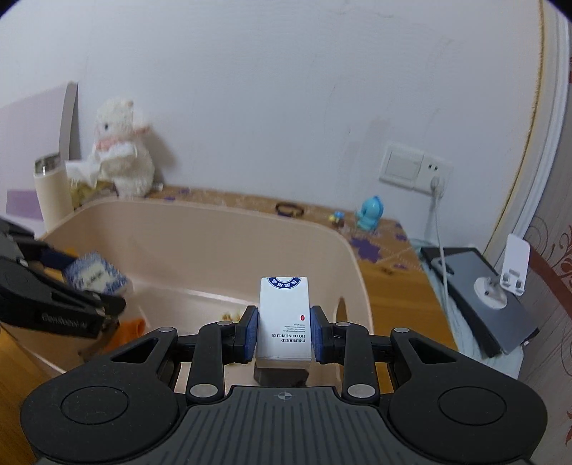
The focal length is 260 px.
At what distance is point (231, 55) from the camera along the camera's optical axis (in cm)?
41.8

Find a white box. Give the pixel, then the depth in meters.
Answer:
(284,318), 0.134 meters

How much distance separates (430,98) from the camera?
429 millimetres

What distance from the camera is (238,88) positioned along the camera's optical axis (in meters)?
0.46

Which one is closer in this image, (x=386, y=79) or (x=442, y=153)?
(x=386, y=79)

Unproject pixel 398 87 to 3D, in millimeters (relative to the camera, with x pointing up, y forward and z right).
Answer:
(329, 428, 229)

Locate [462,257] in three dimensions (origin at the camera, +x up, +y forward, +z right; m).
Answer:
(-0.015, 0.549, 0.435)

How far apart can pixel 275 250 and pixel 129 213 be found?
6.74 inches

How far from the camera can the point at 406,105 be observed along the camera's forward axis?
448mm

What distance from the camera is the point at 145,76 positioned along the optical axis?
0.44 meters

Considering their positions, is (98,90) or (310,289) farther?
(98,90)

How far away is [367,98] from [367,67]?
6.7cm

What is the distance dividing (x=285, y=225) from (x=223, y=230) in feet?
0.21

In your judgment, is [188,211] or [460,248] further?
[460,248]

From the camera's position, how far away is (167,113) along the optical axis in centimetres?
49.1

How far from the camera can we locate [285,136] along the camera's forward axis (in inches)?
20.16

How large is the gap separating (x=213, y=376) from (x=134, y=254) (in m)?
0.28

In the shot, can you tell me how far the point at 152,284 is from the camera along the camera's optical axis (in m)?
0.31
